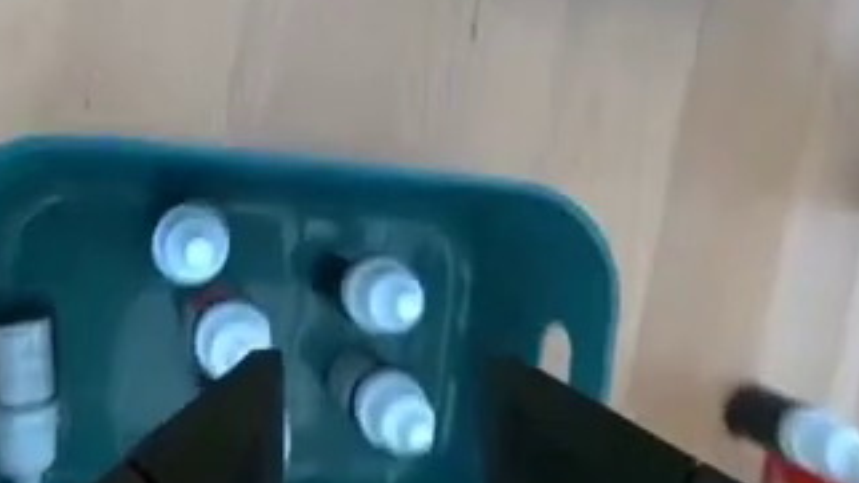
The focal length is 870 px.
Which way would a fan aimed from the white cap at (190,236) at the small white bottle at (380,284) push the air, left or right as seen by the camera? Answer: right
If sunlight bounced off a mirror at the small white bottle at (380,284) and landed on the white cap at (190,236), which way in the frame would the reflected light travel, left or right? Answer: left
